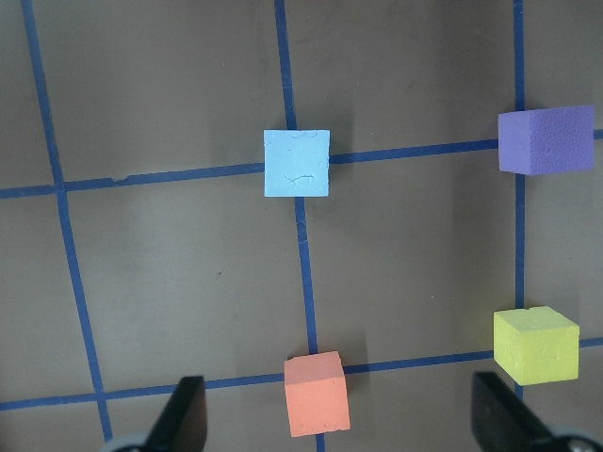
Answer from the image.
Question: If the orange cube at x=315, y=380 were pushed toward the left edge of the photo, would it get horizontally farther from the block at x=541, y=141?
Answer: yes

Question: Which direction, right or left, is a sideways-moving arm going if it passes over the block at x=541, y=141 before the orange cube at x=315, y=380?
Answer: left

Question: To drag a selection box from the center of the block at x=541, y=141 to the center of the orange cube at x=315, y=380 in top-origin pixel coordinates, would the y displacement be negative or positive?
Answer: positive

